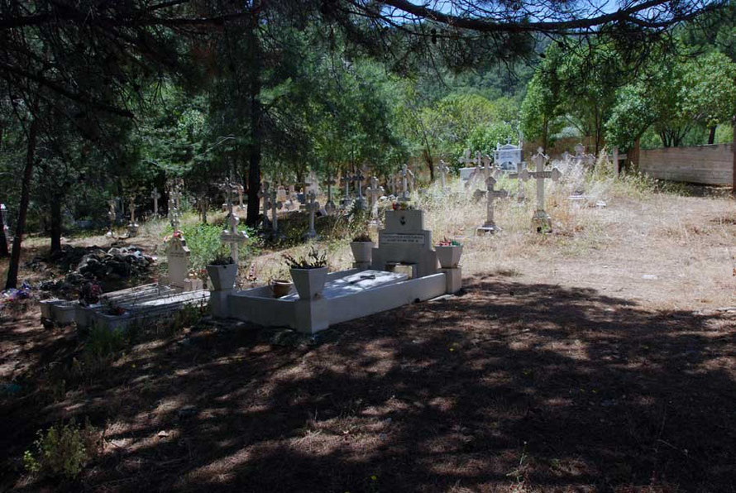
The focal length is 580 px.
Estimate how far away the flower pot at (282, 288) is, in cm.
687.5
